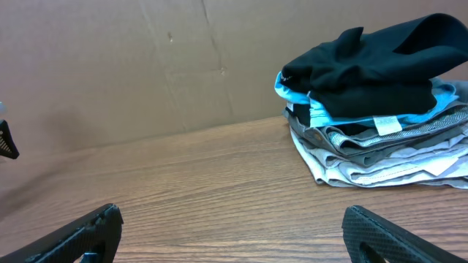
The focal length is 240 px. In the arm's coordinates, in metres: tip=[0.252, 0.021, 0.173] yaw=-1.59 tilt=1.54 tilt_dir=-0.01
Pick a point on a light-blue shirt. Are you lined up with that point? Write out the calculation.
Light-blue shirt: pixel (297, 92)
Spot straight below the gripper: below the image
Error right in the image ≈ 0.097 m
Error up in the image ≈ 0.340 m
Image right, in the arm's axes = (cos(yaw), sin(yaw)) = (cos(-1.59), sin(-1.59)) = (-0.019, -1.000)
Image up, in the arm's axes = (-sin(yaw), cos(yaw)) = (1.000, -0.019)
Move = error right × image right + error up × image up = 0.097 × (-0.019, -1.000) + 0.340 × (1.000, -0.019) = (0.338, -0.103) m
Goal = tip + move = (0.252, 0.021) + (0.338, -0.103) = (0.590, -0.082) m
Distance to move = √(0.338² + (-0.103)²) = 0.353 m
Lined up (within 0.02 m)? 0.353 ≥ 0.02, so no
